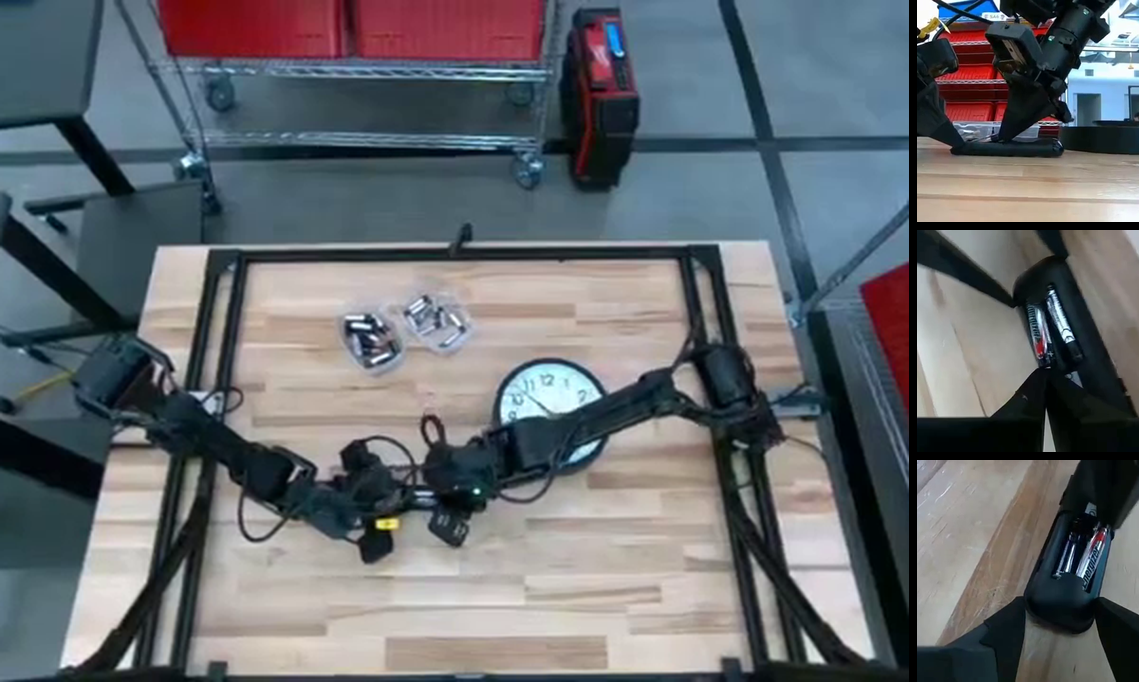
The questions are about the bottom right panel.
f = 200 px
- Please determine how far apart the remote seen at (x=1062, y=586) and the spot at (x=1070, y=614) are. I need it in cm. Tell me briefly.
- It comes to 1.5 cm.
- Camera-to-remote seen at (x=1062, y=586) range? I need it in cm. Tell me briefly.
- Depth: 10.3 cm.
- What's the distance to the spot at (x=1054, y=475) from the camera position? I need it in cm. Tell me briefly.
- That's 18.8 cm.
